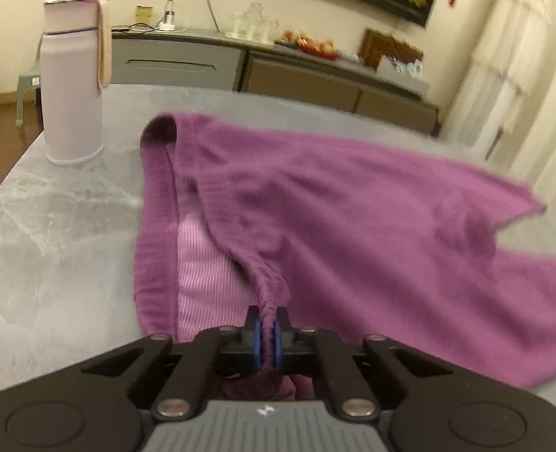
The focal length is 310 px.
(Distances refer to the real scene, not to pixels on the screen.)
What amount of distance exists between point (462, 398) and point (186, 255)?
0.171m

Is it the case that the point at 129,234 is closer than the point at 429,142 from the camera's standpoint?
Yes

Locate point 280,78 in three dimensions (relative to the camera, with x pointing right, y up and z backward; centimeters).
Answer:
(1.7, 72.1, -140.5)

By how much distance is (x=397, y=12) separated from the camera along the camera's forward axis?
1508mm

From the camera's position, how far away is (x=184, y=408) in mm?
61

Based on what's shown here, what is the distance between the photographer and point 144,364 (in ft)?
0.249

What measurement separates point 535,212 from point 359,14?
1616 millimetres

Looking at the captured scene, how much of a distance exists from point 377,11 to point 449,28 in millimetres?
628

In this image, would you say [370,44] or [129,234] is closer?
[129,234]

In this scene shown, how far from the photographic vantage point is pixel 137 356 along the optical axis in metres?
0.085

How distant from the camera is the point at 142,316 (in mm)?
163

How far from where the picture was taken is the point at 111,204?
0.807ft

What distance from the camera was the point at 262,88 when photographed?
4.667ft

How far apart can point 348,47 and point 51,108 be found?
194.8 cm

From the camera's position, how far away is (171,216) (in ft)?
0.703

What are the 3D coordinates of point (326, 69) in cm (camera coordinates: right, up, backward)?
(24.7, 79.6, -143.4)

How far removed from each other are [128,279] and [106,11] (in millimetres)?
235

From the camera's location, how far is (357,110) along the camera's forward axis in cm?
160.2

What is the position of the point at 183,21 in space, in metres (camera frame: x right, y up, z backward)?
(-0.513, 1.145, -1.413)

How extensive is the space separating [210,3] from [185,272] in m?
1.770

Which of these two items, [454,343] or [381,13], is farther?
[381,13]

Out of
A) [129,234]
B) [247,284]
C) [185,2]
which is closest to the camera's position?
[247,284]

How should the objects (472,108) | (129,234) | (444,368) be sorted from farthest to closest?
(472,108) > (129,234) > (444,368)
